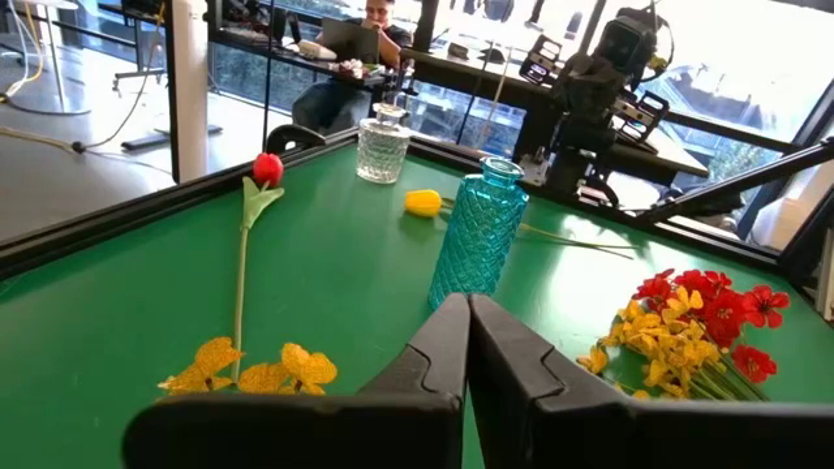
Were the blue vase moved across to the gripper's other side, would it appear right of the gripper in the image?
no

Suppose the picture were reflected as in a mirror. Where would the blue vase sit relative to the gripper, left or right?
left

